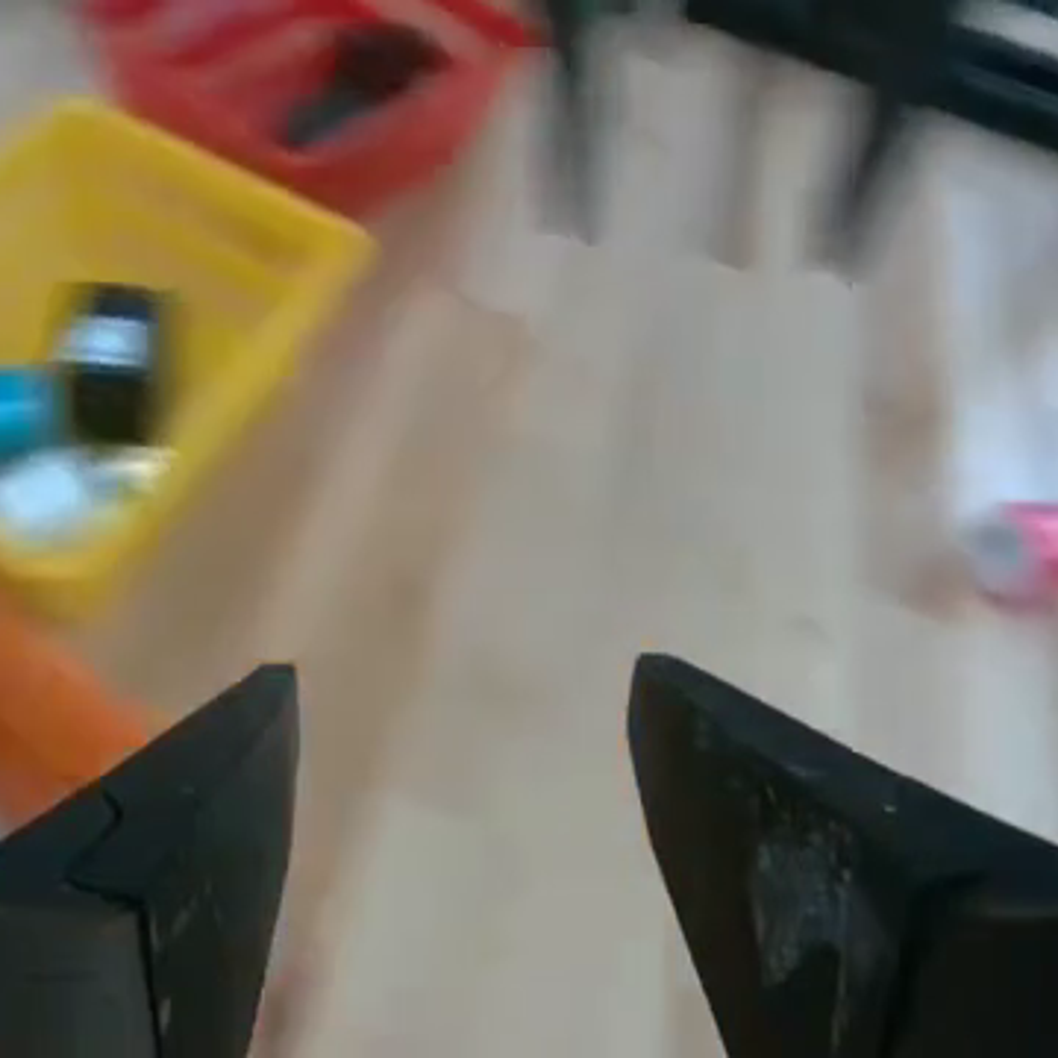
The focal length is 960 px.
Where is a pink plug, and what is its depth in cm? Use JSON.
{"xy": [1044, 545], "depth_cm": 32.2}
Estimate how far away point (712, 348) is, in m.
0.39
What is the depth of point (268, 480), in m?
0.31
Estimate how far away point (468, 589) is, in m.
0.30
